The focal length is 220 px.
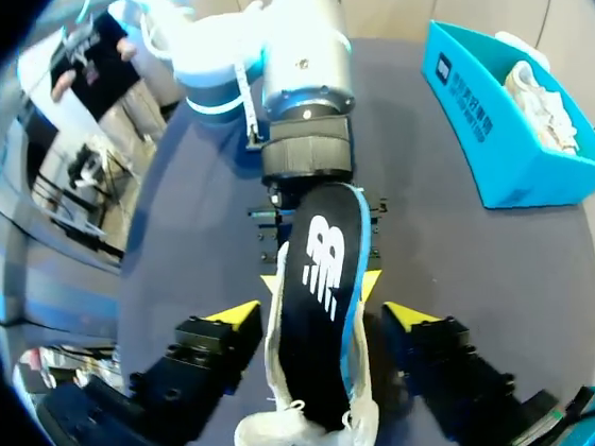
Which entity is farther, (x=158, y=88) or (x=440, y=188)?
(x=158, y=88)

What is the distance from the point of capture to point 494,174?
0.203 metres

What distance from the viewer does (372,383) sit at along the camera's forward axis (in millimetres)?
195

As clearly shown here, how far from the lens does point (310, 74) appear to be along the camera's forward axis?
0.167 metres

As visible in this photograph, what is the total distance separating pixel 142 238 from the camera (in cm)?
35.8

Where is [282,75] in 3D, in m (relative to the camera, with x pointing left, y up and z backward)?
(0.018, 0.134, -0.173)

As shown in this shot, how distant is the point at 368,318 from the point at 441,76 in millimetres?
429

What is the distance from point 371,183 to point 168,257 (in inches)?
13.25

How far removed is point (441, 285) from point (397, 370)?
114mm

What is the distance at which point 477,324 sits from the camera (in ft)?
0.606

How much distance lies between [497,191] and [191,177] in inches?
19.28

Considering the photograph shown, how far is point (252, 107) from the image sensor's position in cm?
21.1

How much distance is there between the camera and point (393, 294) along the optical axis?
230 mm

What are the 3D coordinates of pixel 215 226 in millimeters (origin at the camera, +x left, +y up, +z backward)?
(125, -6, -322)

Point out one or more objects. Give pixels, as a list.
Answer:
- insole [326,280]

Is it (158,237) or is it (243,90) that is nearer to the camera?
(243,90)

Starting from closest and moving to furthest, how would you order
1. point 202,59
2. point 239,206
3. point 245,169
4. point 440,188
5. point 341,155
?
point 341,155 → point 202,59 → point 440,188 → point 239,206 → point 245,169

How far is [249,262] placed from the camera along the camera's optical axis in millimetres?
287
